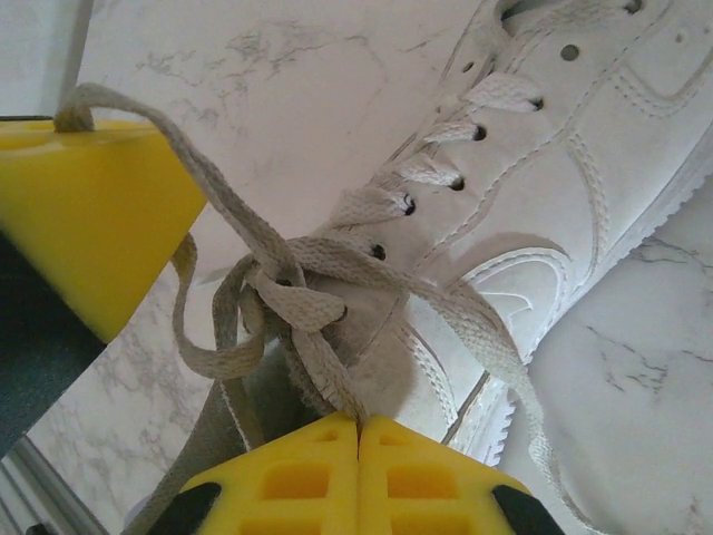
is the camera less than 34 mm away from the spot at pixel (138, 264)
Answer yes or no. no
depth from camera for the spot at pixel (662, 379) 140 mm
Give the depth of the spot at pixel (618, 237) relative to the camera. 124 mm
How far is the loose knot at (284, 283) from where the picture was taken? 101 mm
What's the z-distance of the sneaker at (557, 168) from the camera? 115 mm
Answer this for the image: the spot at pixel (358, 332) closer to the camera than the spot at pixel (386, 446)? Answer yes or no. no
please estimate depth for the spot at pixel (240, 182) 284 mm
